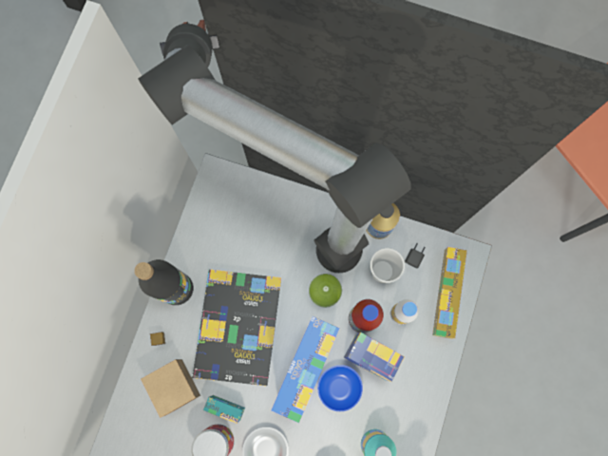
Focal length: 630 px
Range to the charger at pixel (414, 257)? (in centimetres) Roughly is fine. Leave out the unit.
142
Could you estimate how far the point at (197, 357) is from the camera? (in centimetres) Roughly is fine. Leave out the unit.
138
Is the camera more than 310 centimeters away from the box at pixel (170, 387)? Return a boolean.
False
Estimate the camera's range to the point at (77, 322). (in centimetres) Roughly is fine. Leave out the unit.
125
